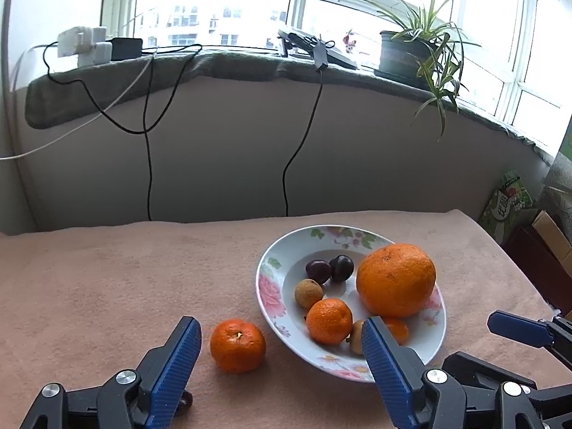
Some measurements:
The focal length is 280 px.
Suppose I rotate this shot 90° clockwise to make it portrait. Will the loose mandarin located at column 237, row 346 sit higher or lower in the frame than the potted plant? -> Higher
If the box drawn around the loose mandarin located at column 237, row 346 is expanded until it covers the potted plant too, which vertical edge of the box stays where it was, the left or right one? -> Left
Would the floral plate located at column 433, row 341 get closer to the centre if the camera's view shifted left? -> No
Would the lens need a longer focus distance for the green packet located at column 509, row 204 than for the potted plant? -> Yes
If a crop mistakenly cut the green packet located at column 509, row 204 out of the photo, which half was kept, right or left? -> Left
